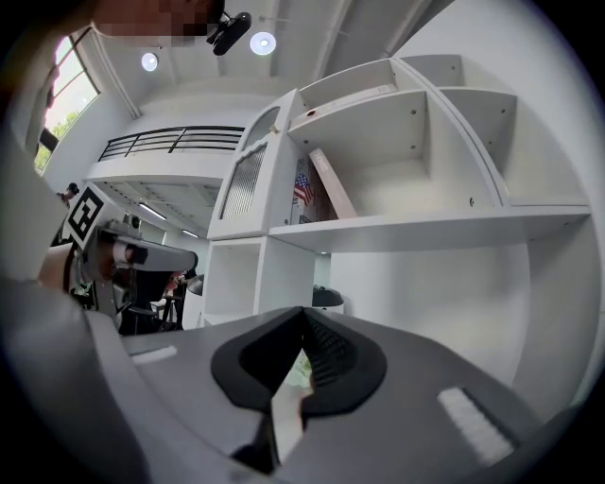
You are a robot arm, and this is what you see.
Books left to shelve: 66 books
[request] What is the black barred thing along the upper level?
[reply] A railing
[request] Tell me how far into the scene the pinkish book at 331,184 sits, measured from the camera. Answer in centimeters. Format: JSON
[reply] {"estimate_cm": 32.0}
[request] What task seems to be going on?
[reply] Possibly handling books at a shelf
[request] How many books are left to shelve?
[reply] 66 books
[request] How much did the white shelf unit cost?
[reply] Can't tell from the photo
